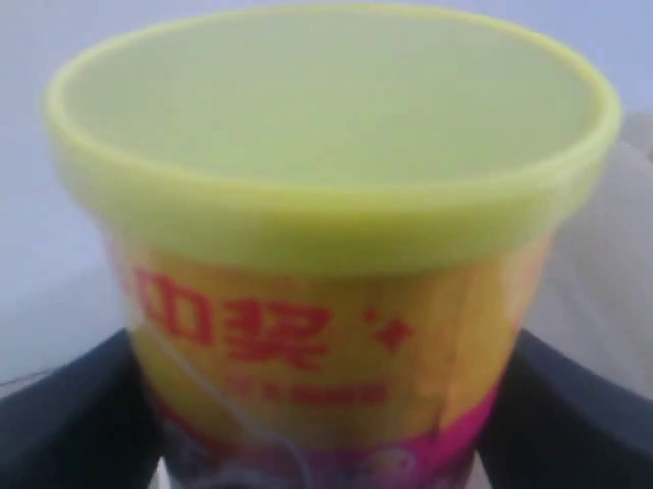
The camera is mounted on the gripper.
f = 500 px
> The surface at (642, 240): more than 60 centimetres from the lens or not?
A. No
B. Yes
A
> The surface at (644, 18): more than 10 centimetres from the lens or not?
A. Yes
B. No
A
> The surface at (42, 77): more than 39 centimetres from the lens or not?
A. No
B. Yes
A
> The surface at (603, 295): more than 22 centimetres from the lens or not?
A. No
B. Yes
B
> The surface at (575, 264): more than 20 centimetres from the lens or not?
A. Yes
B. No
A
> The surface at (30, 166): more than 10 centimetres from the lens or not?
A. Yes
B. No
A
> Tell me the distance from the camera to the surface at (19, 120).
A. 14.1 centimetres
B. 45.2 centimetres
C. 81.0 centimetres
D. 25.3 centimetres
D
> Judging from the image, how far is the surface at (642, 240) from the surface at (603, 295)?
A. 3.5 centimetres
B. 7.4 centimetres
B
